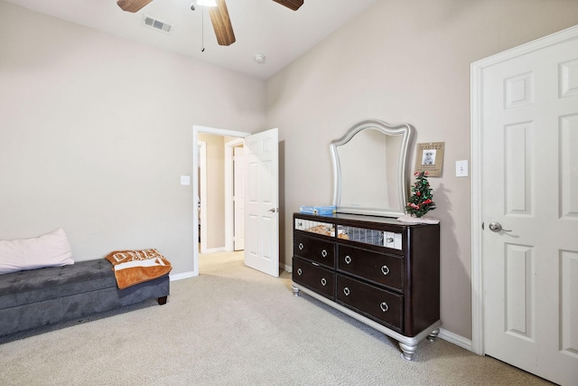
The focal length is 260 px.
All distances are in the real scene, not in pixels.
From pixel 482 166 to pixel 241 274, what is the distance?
9.94 ft

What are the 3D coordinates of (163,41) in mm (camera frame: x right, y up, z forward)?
(-1536, 1863, 3180)

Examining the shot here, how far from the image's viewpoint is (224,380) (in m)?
1.60

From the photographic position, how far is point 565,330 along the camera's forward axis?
4.98 feet

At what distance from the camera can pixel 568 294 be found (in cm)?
151

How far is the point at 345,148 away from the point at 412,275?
153 cm

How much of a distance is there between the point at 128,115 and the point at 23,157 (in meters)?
1.08

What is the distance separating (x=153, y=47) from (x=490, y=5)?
3.51 meters

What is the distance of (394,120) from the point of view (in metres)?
2.39

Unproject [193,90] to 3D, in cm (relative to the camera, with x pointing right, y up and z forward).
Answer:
(-132, 141, 359)

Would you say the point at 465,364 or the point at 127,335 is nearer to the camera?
the point at 465,364

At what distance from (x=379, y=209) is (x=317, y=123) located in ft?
4.61

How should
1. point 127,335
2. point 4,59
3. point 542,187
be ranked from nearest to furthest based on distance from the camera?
point 542,187, point 127,335, point 4,59

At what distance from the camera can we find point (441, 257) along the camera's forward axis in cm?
205

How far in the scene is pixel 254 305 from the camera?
264 cm

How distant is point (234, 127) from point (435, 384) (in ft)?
12.0

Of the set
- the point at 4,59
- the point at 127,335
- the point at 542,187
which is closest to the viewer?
the point at 542,187

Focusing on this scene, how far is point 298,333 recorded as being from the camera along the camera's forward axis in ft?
7.00

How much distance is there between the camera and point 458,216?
1962 mm

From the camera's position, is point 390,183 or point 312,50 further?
point 312,50

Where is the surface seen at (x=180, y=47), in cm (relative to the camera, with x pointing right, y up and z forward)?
(-140, 187, 332)

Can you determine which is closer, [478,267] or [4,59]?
[478,267]

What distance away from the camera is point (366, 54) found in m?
2.66
